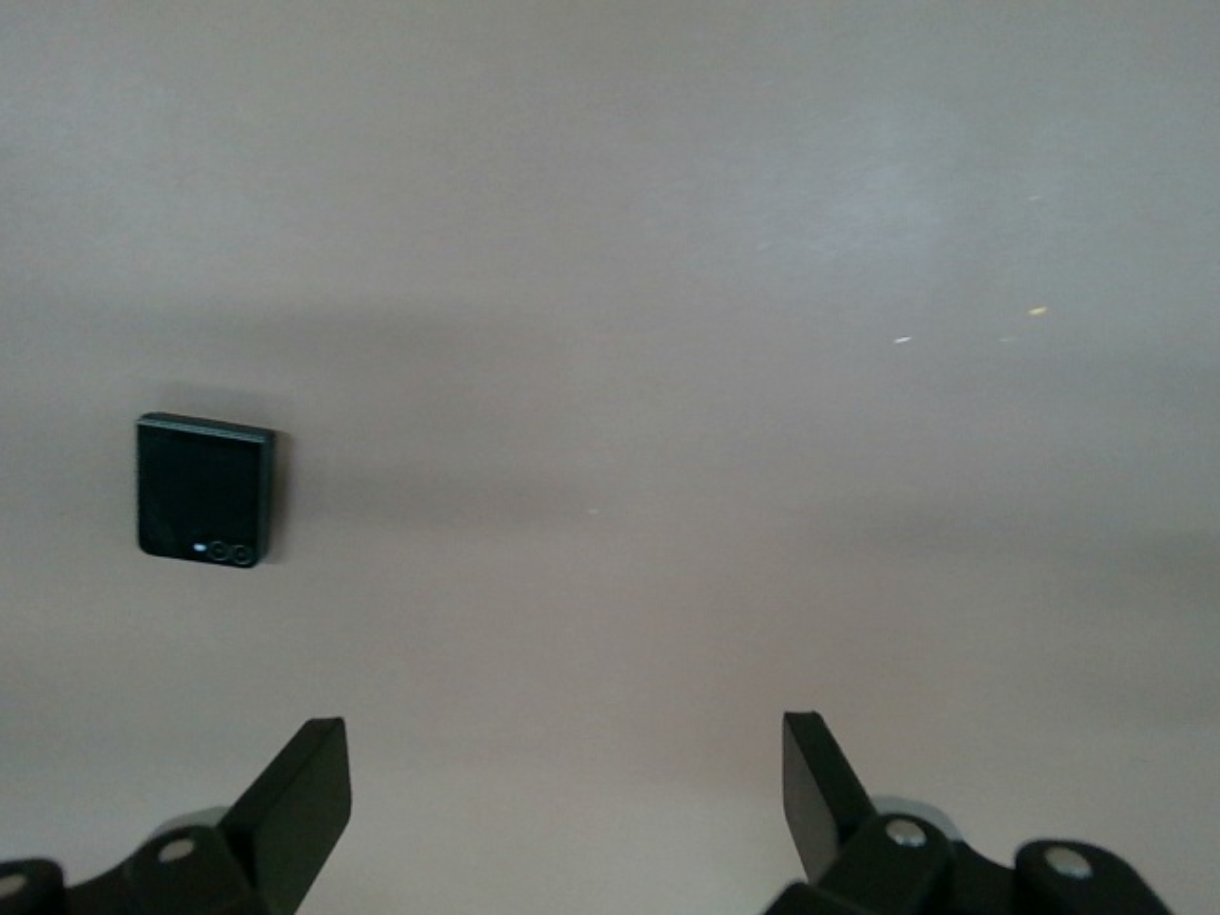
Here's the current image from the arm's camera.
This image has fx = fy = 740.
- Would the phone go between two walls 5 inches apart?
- Yes
